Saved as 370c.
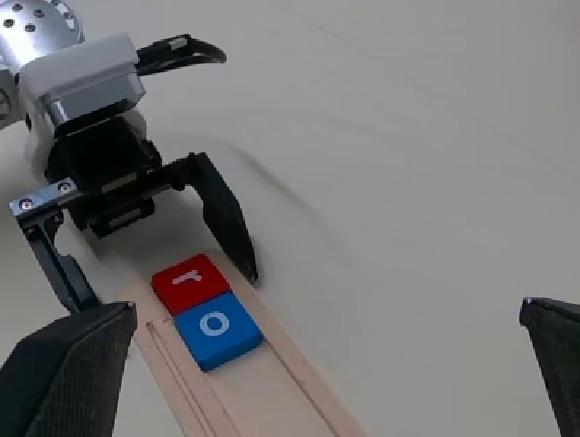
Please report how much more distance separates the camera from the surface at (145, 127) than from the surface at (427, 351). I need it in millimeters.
44
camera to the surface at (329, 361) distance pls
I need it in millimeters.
259
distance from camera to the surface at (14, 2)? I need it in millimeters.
300
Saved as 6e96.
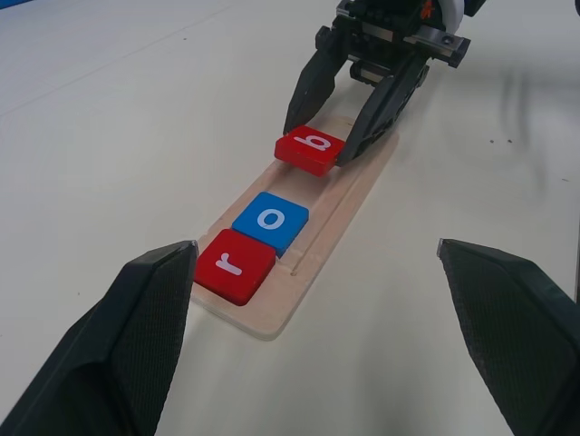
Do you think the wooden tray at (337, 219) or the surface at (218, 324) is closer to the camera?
surface at (218, 324)
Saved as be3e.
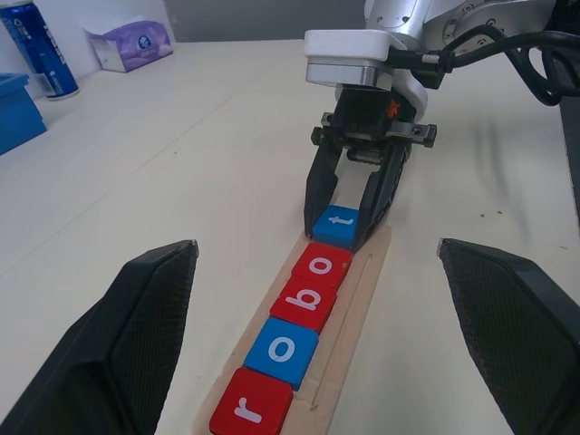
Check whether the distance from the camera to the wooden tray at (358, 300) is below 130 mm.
no
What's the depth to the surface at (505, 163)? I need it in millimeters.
293
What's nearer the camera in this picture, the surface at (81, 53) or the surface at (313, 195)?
surface at (313, 195)
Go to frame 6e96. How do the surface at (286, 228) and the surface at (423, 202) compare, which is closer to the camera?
surface at (286, 228)
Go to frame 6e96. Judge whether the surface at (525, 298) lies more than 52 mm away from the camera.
yes
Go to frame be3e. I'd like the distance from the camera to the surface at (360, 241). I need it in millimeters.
236
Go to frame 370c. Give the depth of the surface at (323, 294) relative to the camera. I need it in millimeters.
290
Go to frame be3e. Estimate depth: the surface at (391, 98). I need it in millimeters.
226
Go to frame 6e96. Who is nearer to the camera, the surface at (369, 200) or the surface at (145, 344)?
surface at (145, 344)
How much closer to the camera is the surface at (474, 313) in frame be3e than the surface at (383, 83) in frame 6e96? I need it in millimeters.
124
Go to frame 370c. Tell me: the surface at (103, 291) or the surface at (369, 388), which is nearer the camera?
surface at (369, 388)
